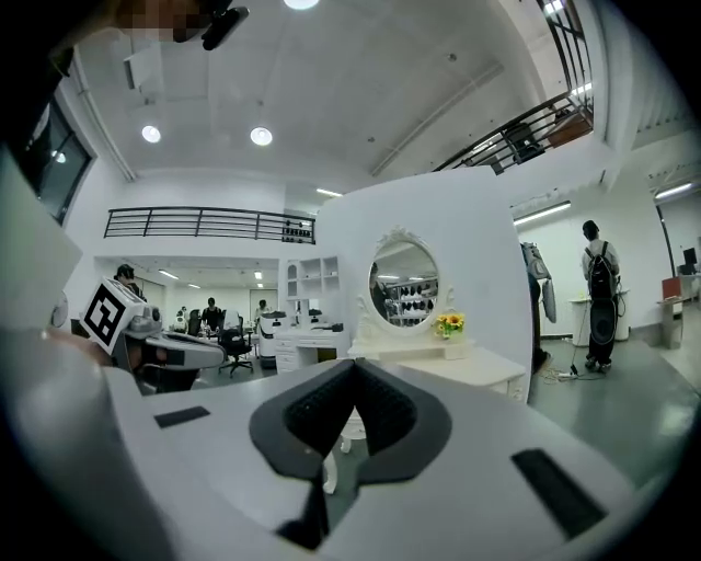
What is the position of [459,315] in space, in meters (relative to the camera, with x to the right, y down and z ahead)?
(0.580, 0.203, 0.818)

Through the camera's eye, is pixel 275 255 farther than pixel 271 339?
Yes

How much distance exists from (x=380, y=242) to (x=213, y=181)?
5.38 metres

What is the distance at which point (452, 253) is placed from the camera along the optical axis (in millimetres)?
1042

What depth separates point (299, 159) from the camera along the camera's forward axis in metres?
4.29

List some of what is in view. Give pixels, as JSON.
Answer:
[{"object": "mirror", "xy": [403, 283]}]

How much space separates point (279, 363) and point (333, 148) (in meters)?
5.54

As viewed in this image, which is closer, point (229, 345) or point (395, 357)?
point (395, 357)

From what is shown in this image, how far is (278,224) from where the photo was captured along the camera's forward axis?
13.288ft

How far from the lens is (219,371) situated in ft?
7.46

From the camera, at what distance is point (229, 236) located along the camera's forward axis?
133.97 inches

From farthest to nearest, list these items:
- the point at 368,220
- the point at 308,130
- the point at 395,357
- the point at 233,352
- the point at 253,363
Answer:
the point at 308,130
the point at 253,363
the point at 233,352
the point at 368,220
the point at 395,357

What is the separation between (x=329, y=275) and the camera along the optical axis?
2.47 metres

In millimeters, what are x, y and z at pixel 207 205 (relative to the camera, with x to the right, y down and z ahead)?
(-3795, -1881, 3242)

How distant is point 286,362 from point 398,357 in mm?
1846

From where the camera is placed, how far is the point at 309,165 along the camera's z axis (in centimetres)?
452.7

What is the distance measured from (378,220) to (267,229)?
3.25m

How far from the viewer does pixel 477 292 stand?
89.8 cm
